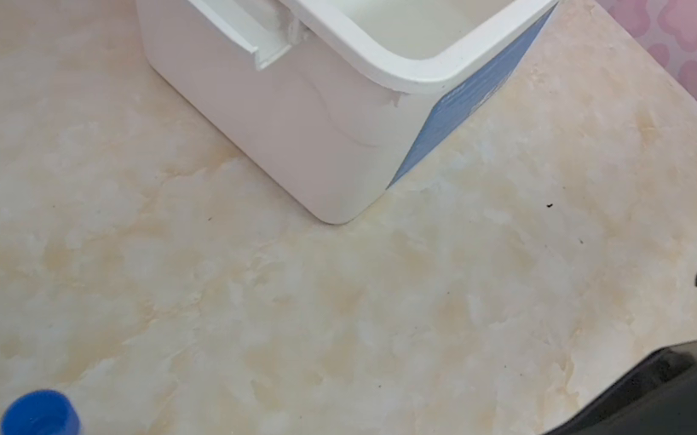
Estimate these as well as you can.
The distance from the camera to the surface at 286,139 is 14.8 inches.
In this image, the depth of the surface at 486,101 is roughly 20.8 inches.
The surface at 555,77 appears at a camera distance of 22.7 inches.
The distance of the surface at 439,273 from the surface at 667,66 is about 20.4 inches.
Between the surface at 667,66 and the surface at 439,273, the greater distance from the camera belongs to the surface at 667,66.
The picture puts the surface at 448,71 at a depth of 10.7 inches.
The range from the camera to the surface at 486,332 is 15.9 inches.
